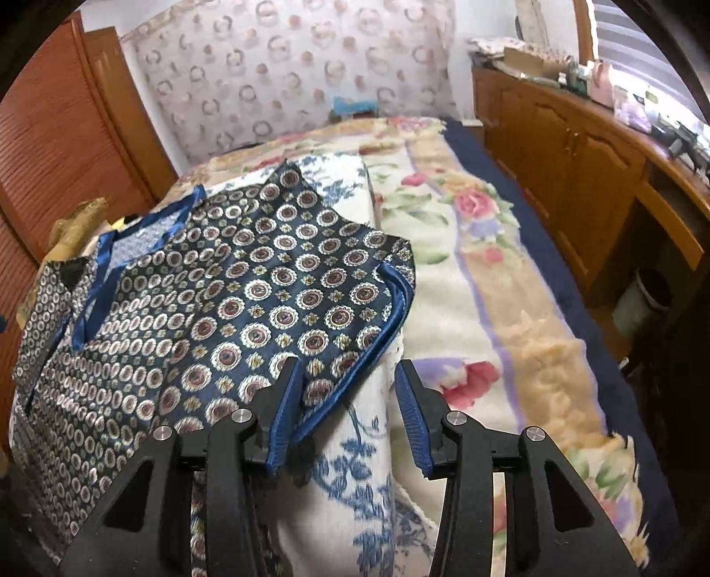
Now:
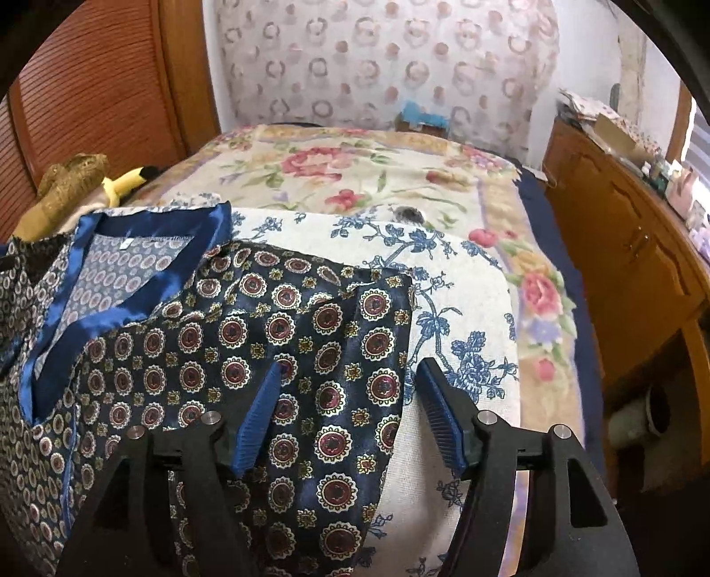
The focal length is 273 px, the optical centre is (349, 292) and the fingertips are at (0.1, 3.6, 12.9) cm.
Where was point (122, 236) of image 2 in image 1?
[136, 232]
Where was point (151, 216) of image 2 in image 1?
[153, 215]
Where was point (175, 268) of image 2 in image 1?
[178, 219]
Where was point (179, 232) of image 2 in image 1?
[176, 210]
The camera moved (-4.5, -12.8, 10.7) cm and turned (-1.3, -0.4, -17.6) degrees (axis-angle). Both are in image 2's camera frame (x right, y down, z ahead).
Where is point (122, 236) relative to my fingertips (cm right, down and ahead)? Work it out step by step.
In image 1: (136, 232)
Lens distortion: too large to triangulate
Depth ≈ 18.7 cm
Right of the camera ≈ -21.6 cm
Down from the camera ≈ -5.3 cm
From the fingertips = (right, down, depth) - fingertips = (-21.6, -5.3, 18.7) - (0.1, 3.6, 12.9) = (-21.7, -8.9, 5.8) cm
If I closed now, would that point be between the fingertips? no
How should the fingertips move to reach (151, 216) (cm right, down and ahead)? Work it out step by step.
In image 1: (153, 215)
Lens distortion: too large to triangulate
Depth ≈ 20.1 cm
Right of the camera ≈ -18.9 cm
Down from the camera ≈ -7.3 cm
From the fingertips = (right, down, depth) - fingertips = (-18.9, -7.3, 20.1) - (0.1, 3.6, 12.9) = (-19.0, -10.9, 7.2) cm
If I closed now, would that point be between the fingertips? no
